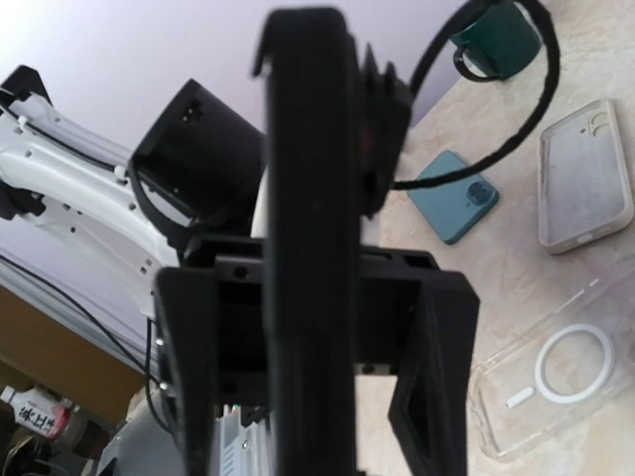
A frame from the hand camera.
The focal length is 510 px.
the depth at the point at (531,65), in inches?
21.8 in
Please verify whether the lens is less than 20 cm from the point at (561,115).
No
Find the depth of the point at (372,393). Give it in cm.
43.5 cm
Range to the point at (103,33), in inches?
25.5 in
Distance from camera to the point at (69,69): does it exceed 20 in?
Yes
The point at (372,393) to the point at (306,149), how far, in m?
0.403 m
